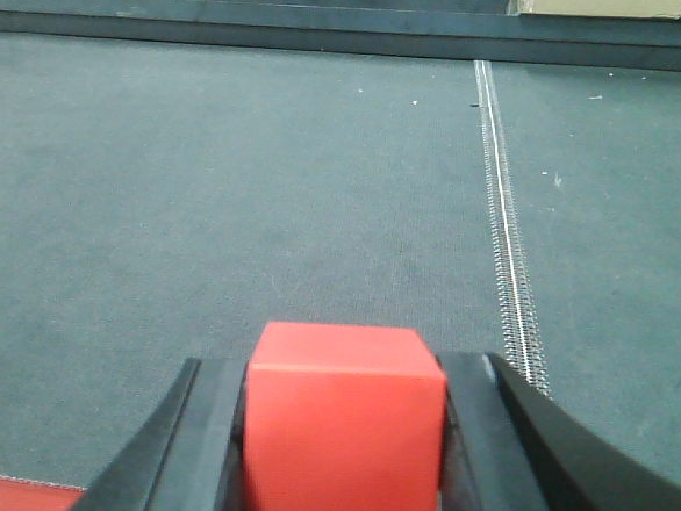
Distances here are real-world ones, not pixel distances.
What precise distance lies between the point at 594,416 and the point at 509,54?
0.73 metres

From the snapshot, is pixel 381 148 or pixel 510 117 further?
pixel 510 117

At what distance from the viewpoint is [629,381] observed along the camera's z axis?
1.425ft

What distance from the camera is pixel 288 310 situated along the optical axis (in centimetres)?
49.0

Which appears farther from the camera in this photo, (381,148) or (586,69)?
(586,69)

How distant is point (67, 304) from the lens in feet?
1.62

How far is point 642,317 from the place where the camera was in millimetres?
488

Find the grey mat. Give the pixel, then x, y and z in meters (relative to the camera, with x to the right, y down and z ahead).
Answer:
(253, 175), at (-0.102, -0.094, 0.675)

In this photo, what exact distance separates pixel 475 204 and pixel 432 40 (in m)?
0.48

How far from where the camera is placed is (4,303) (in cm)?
49.5

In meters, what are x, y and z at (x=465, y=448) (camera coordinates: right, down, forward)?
(0.018, 0.028, 0.085)

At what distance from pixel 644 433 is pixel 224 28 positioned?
0.93m

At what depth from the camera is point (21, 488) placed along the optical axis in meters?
0.36

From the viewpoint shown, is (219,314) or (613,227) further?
(613,227)

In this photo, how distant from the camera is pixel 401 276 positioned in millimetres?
527

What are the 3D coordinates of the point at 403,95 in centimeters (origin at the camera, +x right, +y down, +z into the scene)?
(9.6, -24.3, 86.9)

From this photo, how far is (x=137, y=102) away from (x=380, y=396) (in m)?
0.85

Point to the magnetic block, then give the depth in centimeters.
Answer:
[343, 443], 9.5 centimeters

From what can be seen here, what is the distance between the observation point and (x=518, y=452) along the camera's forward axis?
0.279ft
